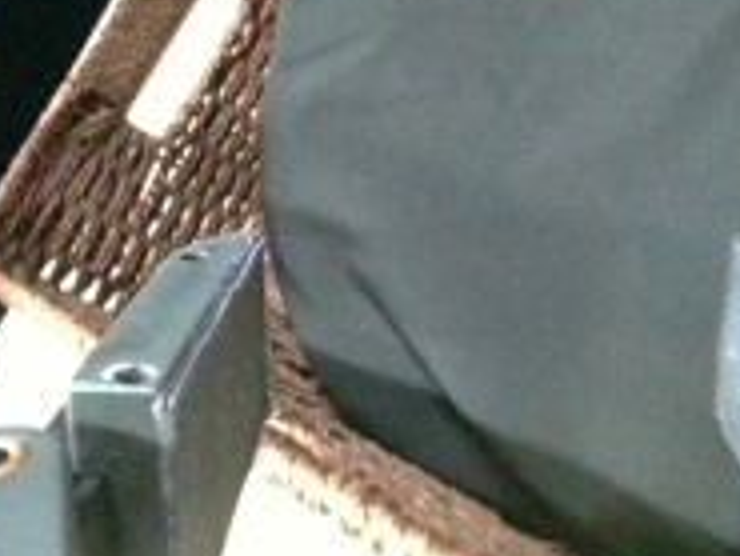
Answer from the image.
The image puts the point at (446, 34) at a depth of 306 millimeters.
The distance from the camera to the point at (70, 234) is 380 millimeters.
As the crow flies, the point at (230, 86) to the point at (446, 34) is 143 millimeters.
Along the viewing axis, the point at (94, 198) lies beyond the point at (394, 458) by 125 millimeters.
The camera's distance to the point at (230, 86) comes out to 414 millimeters.
The straight-line distance between the point at (70, 234) and the point at (394, 458) is 196 millimeters.
